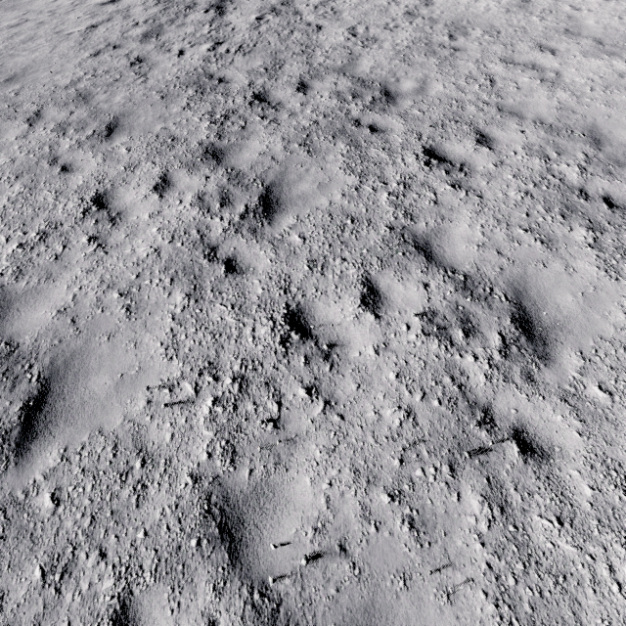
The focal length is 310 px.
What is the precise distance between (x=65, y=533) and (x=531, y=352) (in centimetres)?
522

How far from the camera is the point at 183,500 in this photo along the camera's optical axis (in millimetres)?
3064

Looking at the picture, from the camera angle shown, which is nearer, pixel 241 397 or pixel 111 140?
pixel 241 397

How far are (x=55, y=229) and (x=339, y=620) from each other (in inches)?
245

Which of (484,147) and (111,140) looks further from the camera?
(111,140)

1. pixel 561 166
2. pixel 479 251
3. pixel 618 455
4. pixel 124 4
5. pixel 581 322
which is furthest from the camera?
pixel 124 4

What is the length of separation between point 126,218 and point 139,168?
51.4 inches

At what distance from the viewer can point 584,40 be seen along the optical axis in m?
7.44

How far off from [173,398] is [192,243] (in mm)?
2343

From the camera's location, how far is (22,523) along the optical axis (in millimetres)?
2980

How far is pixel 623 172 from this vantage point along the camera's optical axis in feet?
16.7

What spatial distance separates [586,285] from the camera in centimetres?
411

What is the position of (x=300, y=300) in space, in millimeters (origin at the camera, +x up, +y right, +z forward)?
(163, -163, 4160)

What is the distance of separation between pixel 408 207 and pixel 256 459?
13.8ft

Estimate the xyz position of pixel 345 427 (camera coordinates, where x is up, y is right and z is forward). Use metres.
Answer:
(-1.23, 0.35, 3.35)

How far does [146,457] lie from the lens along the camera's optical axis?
3268 mm

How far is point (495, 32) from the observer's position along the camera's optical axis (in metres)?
8.12

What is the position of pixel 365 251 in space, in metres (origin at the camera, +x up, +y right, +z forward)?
(0.89, 0.76, 4.55)

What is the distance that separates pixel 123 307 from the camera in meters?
4.16

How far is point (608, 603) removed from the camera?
265cm

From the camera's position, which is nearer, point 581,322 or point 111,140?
point 581,322

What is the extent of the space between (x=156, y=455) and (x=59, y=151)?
6.30 m

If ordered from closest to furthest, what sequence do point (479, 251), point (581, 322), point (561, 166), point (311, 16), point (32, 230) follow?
1. point (581, 322)
2. point (479, 251)
3. point (32, 230)
4. point (561, 166)
5. point (311, 16)
